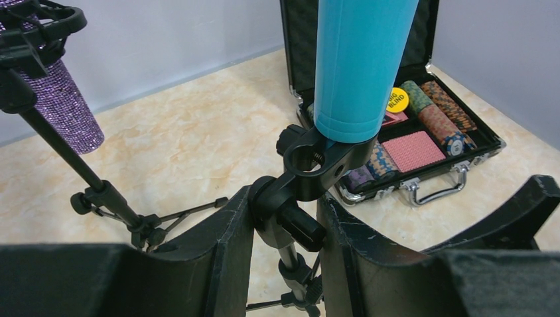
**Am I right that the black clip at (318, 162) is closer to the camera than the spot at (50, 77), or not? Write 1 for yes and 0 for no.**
1

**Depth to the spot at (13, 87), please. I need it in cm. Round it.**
18 cm.

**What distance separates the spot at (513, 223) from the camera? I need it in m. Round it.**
0.19 m.

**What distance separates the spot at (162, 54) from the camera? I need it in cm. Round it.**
57 cm.

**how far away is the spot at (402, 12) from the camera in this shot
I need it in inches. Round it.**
3 in.

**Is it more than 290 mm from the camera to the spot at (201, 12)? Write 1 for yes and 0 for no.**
1

